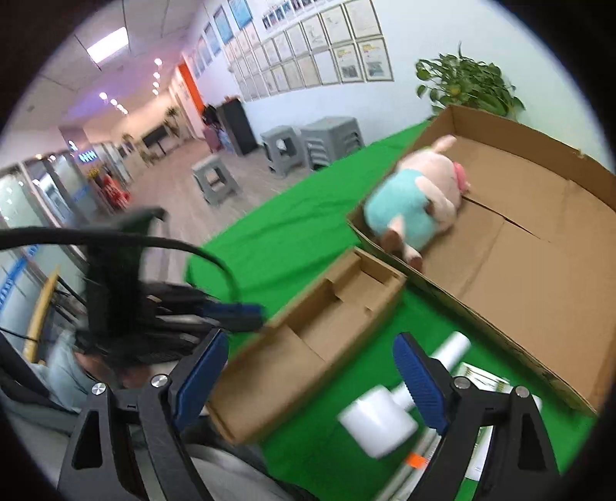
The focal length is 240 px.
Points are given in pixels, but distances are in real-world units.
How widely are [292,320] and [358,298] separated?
0.091 meters

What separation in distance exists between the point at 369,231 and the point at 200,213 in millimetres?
2347

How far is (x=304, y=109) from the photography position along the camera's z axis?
1.948 metres

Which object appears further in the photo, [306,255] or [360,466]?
[306,255]

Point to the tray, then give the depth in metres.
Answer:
(327,328), 0.299 metres

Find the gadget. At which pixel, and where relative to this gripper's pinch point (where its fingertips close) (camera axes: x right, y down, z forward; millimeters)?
(379, 420), offset (60, 98, 42)

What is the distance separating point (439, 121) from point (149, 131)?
7.084 m

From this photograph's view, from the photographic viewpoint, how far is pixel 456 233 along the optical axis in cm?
29.8

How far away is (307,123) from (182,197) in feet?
6.374

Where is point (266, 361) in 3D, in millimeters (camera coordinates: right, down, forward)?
(-53, 111, 263)

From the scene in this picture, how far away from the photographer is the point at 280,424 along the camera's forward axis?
233 millimetres

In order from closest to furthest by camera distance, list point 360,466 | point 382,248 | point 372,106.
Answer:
point 360,466, point 382,248, point 372,106

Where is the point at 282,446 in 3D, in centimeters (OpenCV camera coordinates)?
(-3.3, 21.3, 22.0)

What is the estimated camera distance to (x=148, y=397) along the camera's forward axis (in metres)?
0.060

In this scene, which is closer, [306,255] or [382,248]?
[382,248]

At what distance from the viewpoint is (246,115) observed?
281.3 cm

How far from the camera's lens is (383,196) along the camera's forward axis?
0.296 metres

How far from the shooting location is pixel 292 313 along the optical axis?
0.944ft

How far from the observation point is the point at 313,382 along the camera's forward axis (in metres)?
0.230
